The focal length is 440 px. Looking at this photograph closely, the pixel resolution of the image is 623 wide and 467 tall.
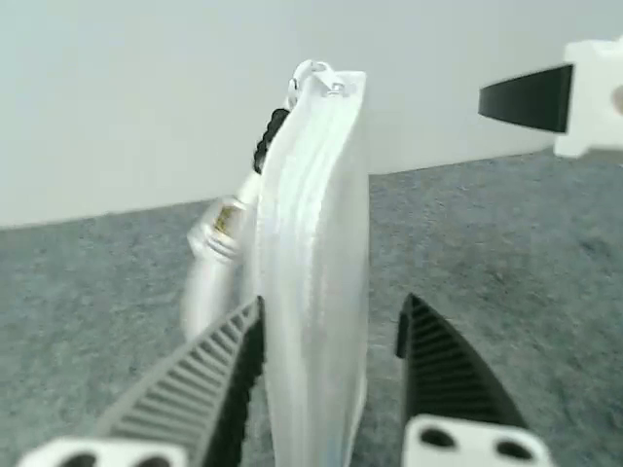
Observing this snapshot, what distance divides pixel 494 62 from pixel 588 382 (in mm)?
329

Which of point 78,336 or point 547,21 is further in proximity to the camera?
point 547,21

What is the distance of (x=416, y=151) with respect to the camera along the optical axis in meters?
0.519

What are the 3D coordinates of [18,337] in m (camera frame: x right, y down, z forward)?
(-0.199, 0.075, 0.309)

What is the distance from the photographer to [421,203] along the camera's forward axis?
1.329 ft

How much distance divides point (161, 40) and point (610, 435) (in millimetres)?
426

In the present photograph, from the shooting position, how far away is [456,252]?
362mm

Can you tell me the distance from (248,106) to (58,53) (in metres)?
0.163

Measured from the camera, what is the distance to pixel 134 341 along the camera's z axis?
311mm

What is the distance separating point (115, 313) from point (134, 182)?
0.532 ft

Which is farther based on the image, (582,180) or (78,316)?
(582,180)

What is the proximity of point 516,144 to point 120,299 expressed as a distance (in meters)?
0.475

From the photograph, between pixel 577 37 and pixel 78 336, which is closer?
pixel 78 336

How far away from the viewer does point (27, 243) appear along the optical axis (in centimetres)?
37.6

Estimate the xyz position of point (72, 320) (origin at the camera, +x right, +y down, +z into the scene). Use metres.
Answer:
(-0.168, 0.066, 0.322)

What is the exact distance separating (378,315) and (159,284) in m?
0.175

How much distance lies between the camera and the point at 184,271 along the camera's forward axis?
1.200ft

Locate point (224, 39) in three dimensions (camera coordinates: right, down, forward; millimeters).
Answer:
(-68, -165, 383)

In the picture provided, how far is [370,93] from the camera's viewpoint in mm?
460

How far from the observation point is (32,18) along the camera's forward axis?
1.085ft

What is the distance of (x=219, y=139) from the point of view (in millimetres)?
443
